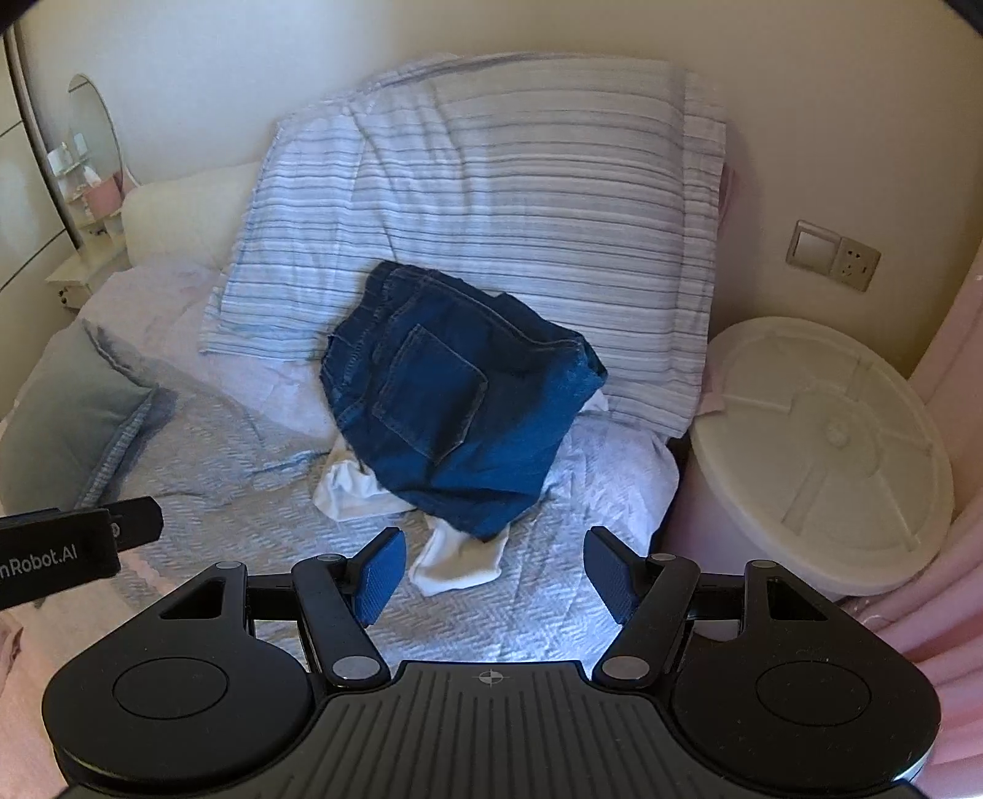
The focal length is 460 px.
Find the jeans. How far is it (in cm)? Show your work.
Location: (455, 392)
Edge pixels: (392, 492), (504, 294)
Size in pixels = √((504 − 392)² + (492 − 294)²) = 227 px
True size ≈ 26.0 cm
Depth = focal length × true size ÷ size in pixels = 460 × 26.0 ÷ 227 = 52.7 cm
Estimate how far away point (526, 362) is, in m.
0.428
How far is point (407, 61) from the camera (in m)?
0.633
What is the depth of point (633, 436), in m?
0.563
